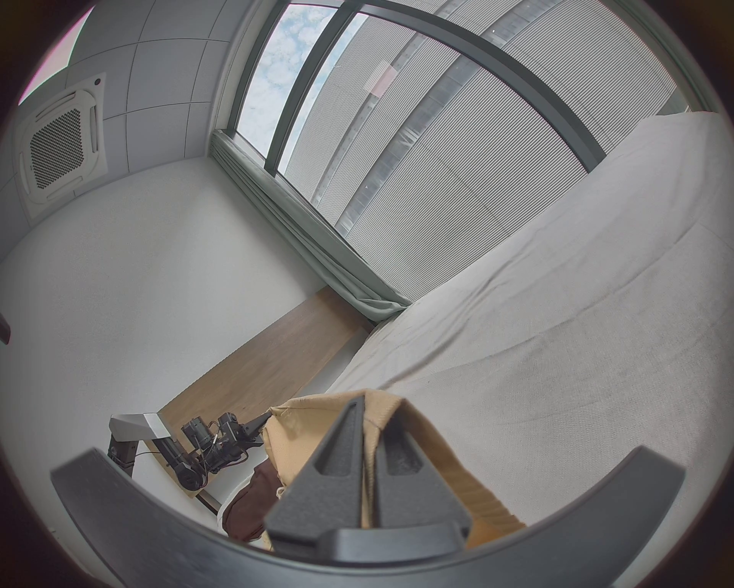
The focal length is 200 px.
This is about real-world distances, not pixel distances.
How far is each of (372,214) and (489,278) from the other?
0.807 metres

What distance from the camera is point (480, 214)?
86.0 centimetres

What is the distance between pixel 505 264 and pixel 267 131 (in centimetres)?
206.7

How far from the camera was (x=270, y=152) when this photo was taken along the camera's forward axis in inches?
52.53

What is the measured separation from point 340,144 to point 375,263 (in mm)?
808

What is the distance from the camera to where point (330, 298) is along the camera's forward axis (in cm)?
140.0

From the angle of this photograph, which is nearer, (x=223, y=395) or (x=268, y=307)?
(x=223, y=395)

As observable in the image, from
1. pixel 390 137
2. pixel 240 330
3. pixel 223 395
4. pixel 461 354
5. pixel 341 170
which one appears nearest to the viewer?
pixel 461 354

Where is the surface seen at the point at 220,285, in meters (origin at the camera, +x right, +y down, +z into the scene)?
(-0.920, -0.061, 1.078)

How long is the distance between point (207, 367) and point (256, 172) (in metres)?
1.424

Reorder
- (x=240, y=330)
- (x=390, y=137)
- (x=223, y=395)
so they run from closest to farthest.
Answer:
1. (x=223, y=395)
2. (x=390, y=137)
3. (x=240, y=330)

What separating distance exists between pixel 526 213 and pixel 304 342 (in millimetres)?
1369

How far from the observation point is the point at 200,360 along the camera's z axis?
0.818m

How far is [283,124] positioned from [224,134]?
0.840m

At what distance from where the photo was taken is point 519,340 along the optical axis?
287 millimetres

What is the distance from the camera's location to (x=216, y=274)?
3.577ft

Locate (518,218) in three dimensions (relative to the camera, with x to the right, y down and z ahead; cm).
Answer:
(72.8, -36.6, 76.6)

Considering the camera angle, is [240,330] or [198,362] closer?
[198,362]

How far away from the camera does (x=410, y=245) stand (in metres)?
1.126

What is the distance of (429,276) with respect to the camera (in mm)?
1143

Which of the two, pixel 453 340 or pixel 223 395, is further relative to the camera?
pixel 223 395

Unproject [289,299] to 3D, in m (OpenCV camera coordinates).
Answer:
(-0.519, 0.030, 1.288)

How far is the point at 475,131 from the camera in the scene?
0.695 meters
